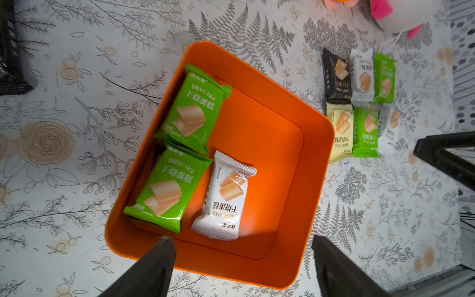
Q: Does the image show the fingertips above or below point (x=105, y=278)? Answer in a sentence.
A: The fingertips appear above point (x=105, y=278) in the image.
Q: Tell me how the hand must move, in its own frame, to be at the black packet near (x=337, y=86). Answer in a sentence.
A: Seen from the gripper's frame, the fingertips reach the black packet near (x=337, y=86) by moving 15.2 cm right, 5.3 cm up and 21.3 cm forward.
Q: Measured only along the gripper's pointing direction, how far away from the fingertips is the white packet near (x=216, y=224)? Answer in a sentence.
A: The white packet near (x=216, y=224) lies ahead of the gripper tips, along the gripper axis, by 7.1 cm.
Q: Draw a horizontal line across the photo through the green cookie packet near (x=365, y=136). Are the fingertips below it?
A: Yes.
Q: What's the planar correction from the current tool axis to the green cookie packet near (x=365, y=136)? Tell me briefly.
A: Shift 21.0 cm right and 2.1 cm down.
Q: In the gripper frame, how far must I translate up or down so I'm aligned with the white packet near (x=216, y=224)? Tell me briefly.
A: Go 6.9 cm down.
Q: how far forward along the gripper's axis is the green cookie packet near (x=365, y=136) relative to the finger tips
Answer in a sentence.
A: Along the tool axis, the green cookie packet near (x=365, y=136) sits beyond the tool tip by 19.7 cm.
